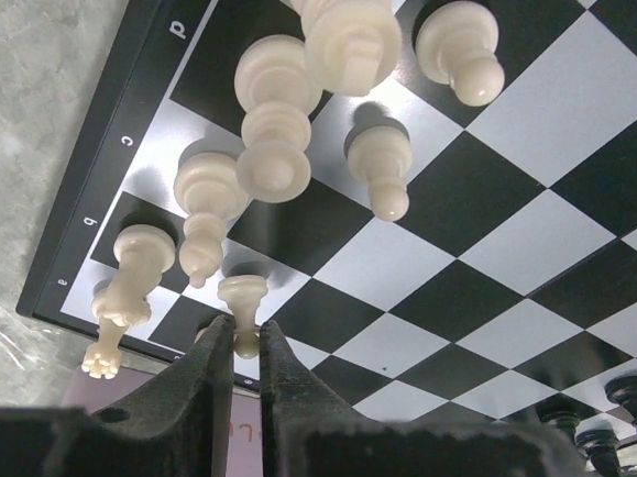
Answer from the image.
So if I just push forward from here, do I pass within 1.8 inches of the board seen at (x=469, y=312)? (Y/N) N
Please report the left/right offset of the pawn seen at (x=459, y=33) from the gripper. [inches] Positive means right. +1.7
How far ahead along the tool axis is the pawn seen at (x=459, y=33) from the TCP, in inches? 0.5
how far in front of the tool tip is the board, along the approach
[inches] 0.4
